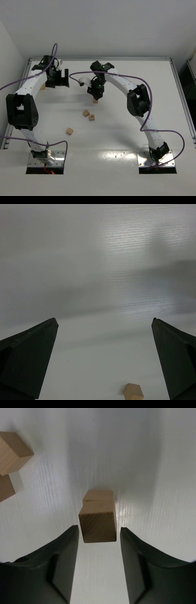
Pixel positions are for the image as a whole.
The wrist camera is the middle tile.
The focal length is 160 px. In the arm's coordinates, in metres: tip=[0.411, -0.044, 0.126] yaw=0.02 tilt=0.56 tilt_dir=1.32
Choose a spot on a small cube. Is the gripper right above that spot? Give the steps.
Small cube: at (134, 392)
Where the gripper would land: (94, 290)
Error right in the image ≈ 0.073 m
Error up in the image ≈ -0.224 m
Image right, in the arm's axes = (cos(yaw), sin(yaw)) = (cos(0.02), sin(0.02)) = (1.000, 0.020)
Image up, in the arm's axes = (-sin(yaw), cos(yaw)) = (-0.020, 1.000)
Move = error right × image right + error up × image up = 0.073 × (1.000, 0.020) + (-0.224) × (-0.020, 1.000) = (0.077, -0.223) m
Goal = tip + move = (0.411, -0.044) + (0.077, -0.223) = (0.488, -0.267) m
Distance to move = √(0.077² + (-0.223)²) = 0.236 m
Lined up (within 0.02 m)? 0.236 ≥ 0.02, so no
